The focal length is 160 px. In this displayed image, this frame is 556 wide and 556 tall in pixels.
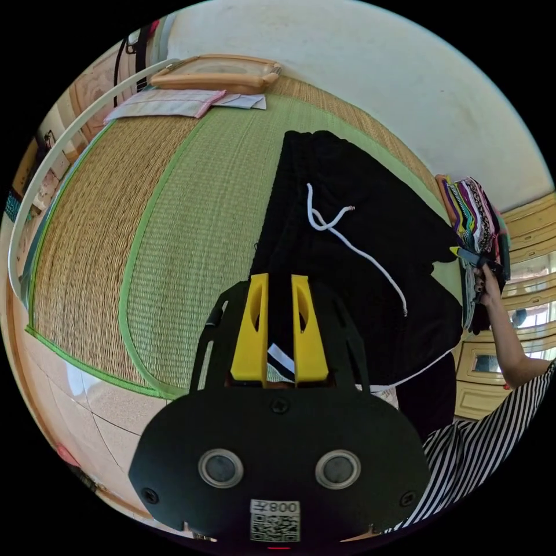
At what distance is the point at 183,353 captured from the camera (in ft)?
0.616

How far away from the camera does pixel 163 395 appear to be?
16.3cm

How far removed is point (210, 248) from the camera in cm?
22.4

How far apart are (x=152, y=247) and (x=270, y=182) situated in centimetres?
23.2

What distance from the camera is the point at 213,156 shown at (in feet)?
0.796

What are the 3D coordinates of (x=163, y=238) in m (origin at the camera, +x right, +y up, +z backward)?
(-0.176, 0.067, -0.200)

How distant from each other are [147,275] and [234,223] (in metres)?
0.154

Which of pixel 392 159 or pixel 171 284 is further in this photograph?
pixel 392 159

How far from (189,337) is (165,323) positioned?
3.9cm

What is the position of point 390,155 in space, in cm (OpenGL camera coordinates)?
(47.2, 55.4, -48.1)

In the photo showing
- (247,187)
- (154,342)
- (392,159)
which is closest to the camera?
(154,342)

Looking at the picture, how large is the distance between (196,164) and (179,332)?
11.43 inches

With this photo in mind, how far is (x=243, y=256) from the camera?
0.781 ft

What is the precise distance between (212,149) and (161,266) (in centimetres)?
25.0

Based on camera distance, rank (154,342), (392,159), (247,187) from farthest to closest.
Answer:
(392,159), (247,187), (154,342)

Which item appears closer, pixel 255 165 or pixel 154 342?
pixel 154 342

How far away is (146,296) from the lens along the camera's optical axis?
0.181m

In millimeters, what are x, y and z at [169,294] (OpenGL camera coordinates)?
(-154, -15, -194)

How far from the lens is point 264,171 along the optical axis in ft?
0.896

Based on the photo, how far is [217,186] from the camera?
0.786 ft

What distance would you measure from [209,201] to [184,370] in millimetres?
258

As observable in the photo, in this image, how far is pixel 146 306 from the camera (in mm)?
179

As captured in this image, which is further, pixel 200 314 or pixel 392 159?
pixel 392 159
